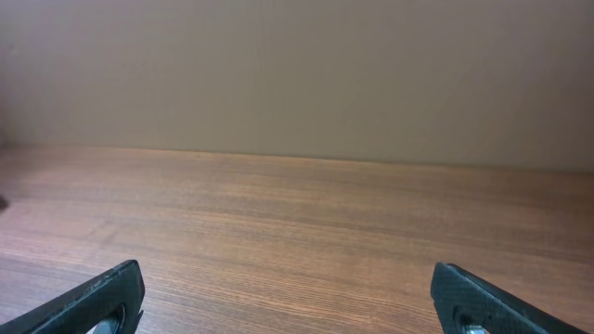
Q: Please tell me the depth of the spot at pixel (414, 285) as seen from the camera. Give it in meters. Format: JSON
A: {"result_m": 0.326}
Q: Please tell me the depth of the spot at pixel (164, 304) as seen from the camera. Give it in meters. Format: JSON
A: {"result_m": 0.318}
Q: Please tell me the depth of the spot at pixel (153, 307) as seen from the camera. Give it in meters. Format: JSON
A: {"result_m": 0.315}
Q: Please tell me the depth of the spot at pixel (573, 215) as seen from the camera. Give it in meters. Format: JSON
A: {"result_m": 0.422}
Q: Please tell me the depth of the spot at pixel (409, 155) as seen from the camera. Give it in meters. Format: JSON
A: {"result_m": 0.590}
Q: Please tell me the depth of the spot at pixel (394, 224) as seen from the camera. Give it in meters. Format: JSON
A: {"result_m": 0.423}
